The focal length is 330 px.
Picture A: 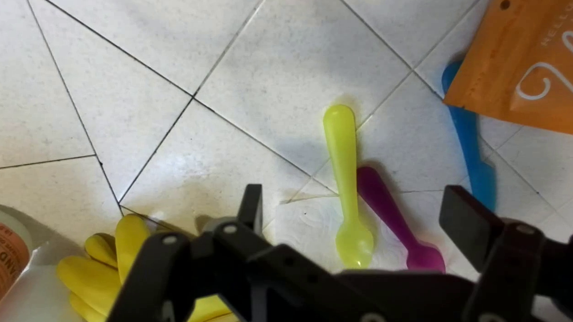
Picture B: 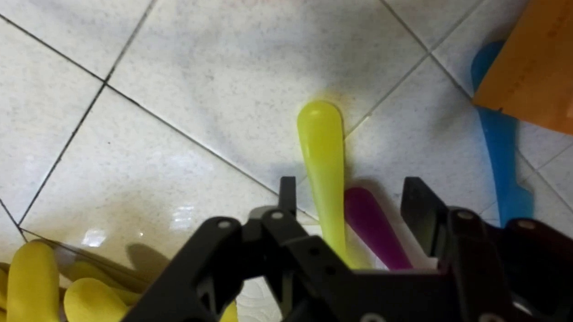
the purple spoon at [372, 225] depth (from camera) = 19 cm
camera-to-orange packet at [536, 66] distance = 15 cm
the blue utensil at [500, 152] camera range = 18 cm
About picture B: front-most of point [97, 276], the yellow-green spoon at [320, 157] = The yellow-green spoon at [320, 157]
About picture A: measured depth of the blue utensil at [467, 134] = 25 cm
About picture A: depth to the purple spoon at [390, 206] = 27 cm
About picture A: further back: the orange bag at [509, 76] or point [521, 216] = Point [521, 216]
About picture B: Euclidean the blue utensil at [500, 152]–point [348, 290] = 15 cm
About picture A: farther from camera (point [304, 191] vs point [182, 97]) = Point [304, 191]
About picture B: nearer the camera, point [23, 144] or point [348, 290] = Point [348, 290]
